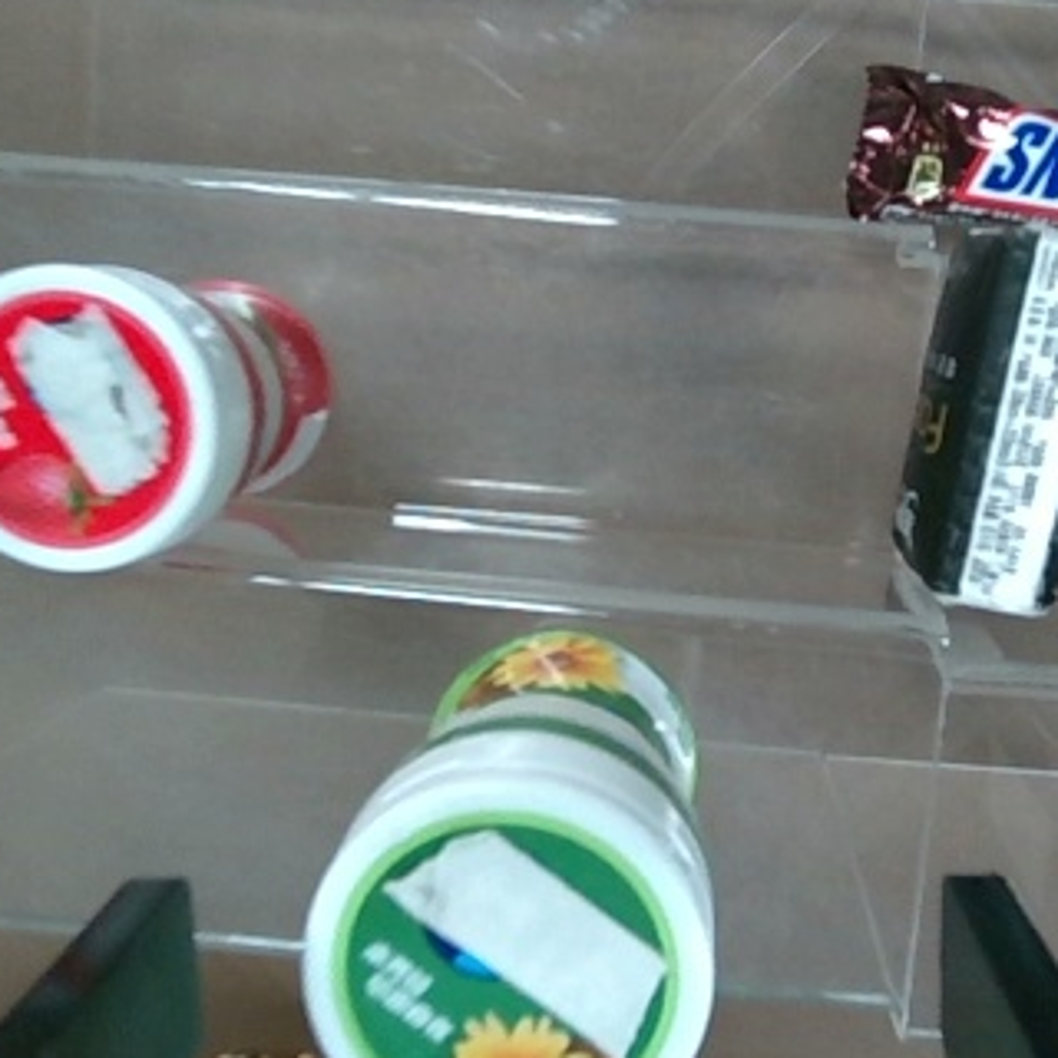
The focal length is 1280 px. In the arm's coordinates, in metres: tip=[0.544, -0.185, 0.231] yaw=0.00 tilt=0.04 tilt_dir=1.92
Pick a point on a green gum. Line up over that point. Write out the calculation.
Green gum: pixel (510, 947)
Going straight down, the gripper lands at: (578, 864)
Gap right in the picture ≈ -0.009 m
Gap up in the picture ≈ -0.011 m
Picture right, in the arm's axes = (cos(yaw), sin(yaw)) = (cos(0.00), sin(0.00)) = (1.000, 0.000)
Picture up, in the arm's axes = (-sin(yaw), cos(yaw)) = (0.000, 1.000)
Move = gap right × picture right + gap up × picture up = -0.009 × (1.000, 0.000) + (-0.011) × (0.000, 1.000) = (-0.009, -0.011) m
Goal = tip + move = (0.544, -0.185) + (-0.009, -0.011) = (0.535, -0.196) m
Distance to move = √((-0.009)² + (-0.011)²) = 0.014 m
Lined up before moving (within 0.02 m)? 0.014 < 0.02, so yes
